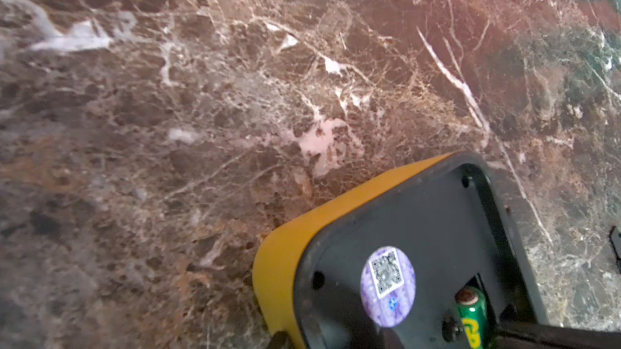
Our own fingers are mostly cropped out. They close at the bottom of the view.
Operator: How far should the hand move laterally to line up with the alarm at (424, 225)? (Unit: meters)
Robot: 0.034 m right
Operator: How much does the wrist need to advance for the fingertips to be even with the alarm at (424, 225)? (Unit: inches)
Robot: Roughly 1.2 in
